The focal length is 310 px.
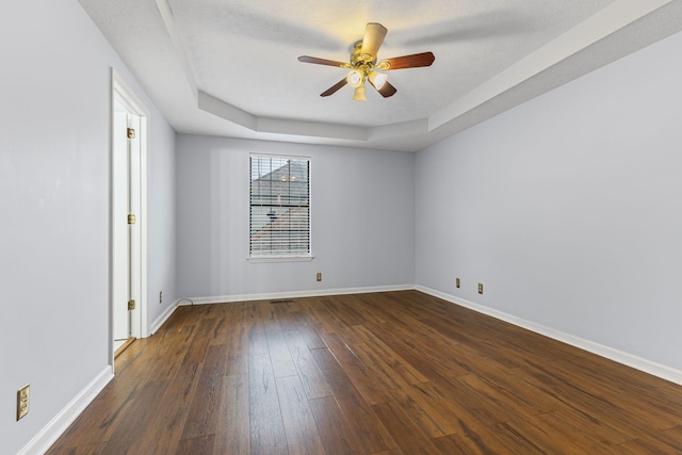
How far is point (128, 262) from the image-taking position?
2932 millimetres

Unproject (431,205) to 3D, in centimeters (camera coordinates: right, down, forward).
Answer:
(144, -36, 490)

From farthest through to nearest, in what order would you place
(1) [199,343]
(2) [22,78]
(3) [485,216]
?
(3) [485,216], (1) [199,343], (2) [22,78]

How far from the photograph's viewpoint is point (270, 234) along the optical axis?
467 centimetres

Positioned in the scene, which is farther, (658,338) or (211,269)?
(211,269)

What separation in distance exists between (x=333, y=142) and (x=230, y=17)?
8.52ft

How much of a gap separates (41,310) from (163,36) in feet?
6.06

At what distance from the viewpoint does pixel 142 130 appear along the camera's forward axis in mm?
2973

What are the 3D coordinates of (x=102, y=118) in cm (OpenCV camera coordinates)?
(-163, -74, 208)

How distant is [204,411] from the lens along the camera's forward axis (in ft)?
5.83

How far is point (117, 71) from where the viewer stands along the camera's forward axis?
2.29m

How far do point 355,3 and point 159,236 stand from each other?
2991 mm

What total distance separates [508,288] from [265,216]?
3379 millimetres

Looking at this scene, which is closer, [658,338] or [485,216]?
[658,338]

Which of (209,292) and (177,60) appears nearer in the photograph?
(177,60)

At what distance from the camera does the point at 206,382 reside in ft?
6.98

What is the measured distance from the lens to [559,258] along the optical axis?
9.54ft

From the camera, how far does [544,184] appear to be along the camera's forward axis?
3.07 meters

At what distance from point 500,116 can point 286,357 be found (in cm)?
347

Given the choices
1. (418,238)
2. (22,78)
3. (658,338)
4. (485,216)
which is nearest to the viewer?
(22,78)

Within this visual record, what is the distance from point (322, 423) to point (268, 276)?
3110 millimetres

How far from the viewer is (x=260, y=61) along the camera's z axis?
9.10 ft

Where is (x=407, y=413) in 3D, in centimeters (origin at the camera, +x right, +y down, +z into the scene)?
(38, 107, 175)
